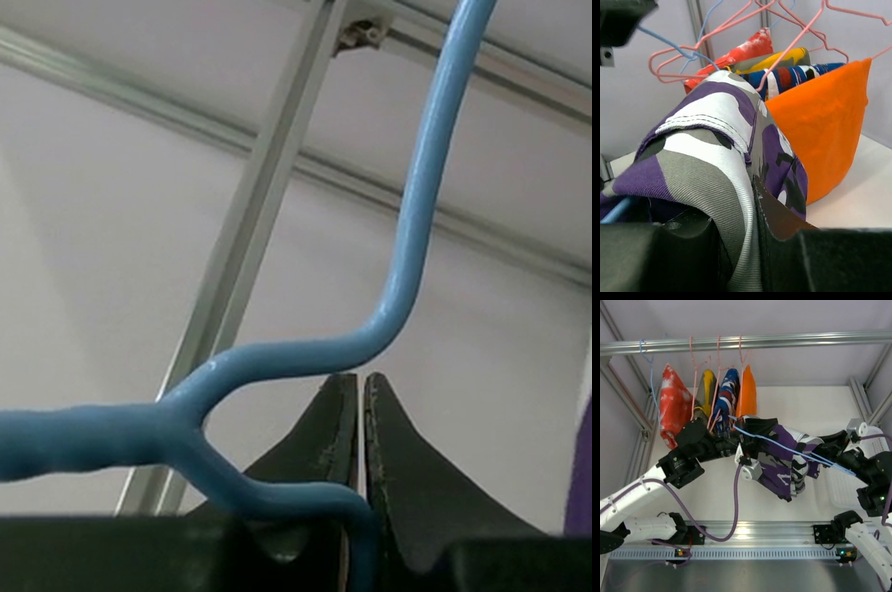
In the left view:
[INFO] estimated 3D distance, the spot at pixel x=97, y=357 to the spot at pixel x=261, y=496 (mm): 710
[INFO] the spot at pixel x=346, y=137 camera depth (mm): 887
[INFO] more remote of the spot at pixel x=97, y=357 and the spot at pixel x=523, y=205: spot at pixel x=523, y=205
